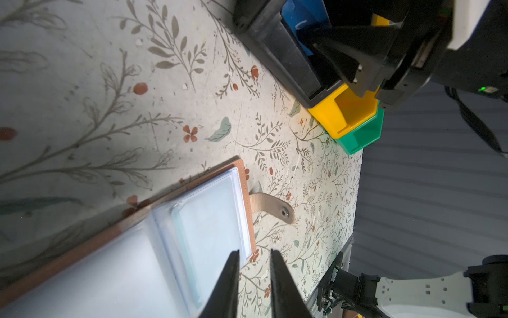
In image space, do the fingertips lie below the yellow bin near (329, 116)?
yes
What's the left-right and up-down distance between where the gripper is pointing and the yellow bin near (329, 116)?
10.4 centimeters right and 2.7 centimeters up
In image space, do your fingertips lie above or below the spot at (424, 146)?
below
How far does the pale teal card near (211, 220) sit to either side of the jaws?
3.2 centimeters left
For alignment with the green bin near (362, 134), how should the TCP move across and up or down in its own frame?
23.3 centimeters right and 4.0 centimeters down
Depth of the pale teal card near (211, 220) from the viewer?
13.6 centimeters
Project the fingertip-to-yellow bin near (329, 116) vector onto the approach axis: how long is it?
18.0 centimeters
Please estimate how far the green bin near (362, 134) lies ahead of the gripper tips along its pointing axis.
29.8 centimeters
